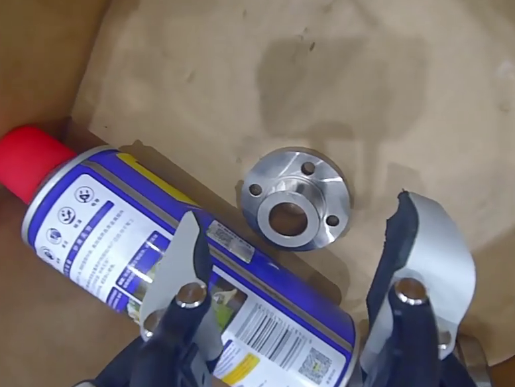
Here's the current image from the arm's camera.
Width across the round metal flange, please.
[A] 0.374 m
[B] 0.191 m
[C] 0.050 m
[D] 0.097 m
C
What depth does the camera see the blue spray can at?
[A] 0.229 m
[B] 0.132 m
B
